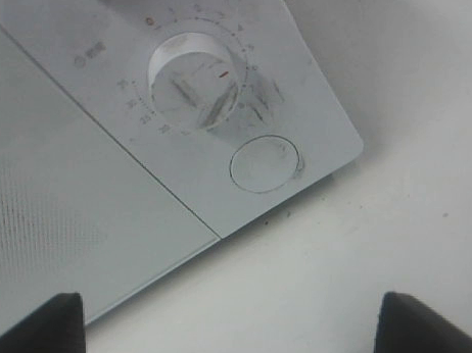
(1) Determine the physical width of the round button at pixel (265, 163).
A) 6 cm
B) 3 cm
Solution: B
(2) Guess how far the round button at pixel (265, 163) is from the lens.
A) 38 cm
B) 57 cm
C) 26 cm
Solution: C
